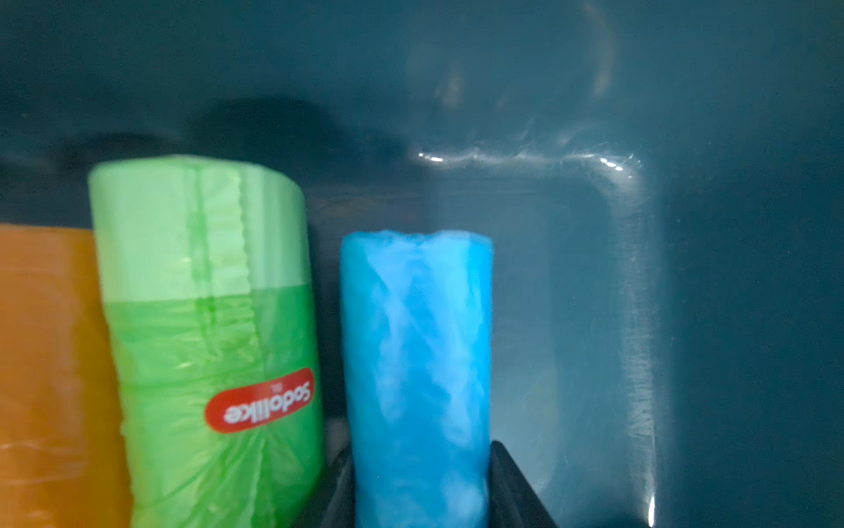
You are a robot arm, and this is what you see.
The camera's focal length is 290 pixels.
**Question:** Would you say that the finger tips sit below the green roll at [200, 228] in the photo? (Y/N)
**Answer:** Y.

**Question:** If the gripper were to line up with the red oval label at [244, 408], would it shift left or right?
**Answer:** left

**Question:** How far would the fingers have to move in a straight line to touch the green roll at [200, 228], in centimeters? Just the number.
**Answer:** 8.4

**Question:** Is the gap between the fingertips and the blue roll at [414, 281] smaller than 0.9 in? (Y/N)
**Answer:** N.

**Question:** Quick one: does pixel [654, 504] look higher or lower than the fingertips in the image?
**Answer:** Lower.

